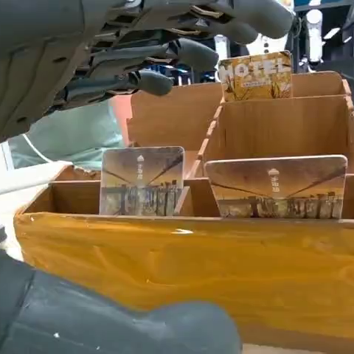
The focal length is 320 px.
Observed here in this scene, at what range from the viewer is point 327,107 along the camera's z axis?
0.247 meters

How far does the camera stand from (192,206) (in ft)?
0.629

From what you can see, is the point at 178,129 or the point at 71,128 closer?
the point at 178,129

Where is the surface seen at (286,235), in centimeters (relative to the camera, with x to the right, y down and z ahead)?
(5.2, 2.8, 14.5)

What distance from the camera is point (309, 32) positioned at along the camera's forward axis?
5.890 ft

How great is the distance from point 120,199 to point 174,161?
0.140 feet

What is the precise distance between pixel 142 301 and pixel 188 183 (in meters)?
0.073

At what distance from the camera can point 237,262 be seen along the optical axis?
157 mm

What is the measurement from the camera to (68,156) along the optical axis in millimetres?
919

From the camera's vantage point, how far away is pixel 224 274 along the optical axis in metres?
0.161

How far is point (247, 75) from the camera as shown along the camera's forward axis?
0.821ft

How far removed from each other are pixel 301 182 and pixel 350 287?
58 mm

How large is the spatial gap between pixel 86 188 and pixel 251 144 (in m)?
0.140

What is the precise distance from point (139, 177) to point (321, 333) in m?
0.134

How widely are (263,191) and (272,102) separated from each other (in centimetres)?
14.2

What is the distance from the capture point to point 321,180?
0.408 ft

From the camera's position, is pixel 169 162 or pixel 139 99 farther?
pixel 139 99

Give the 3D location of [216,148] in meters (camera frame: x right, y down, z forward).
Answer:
(0.031, -0.022, 0.246)

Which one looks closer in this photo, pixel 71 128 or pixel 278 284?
pixel 278 284

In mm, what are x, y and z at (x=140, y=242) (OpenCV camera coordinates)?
(-19, 36, 175)

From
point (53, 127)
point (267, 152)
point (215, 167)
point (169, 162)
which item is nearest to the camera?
point (215, 167)

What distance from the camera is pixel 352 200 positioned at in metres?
0.158

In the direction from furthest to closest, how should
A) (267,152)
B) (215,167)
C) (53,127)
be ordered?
(53,127) > (267,152) > (215,167)
